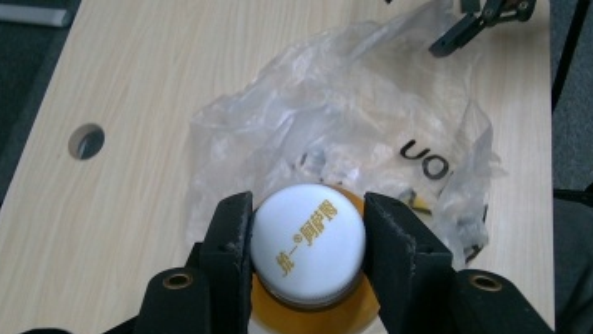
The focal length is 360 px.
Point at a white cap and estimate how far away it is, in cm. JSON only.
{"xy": [308, 241], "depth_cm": 8.8}
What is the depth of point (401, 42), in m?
0.411
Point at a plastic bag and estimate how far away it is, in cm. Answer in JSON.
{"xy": [356, 117], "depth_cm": 39.6}
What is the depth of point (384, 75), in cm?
40.5
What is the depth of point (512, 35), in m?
0.395
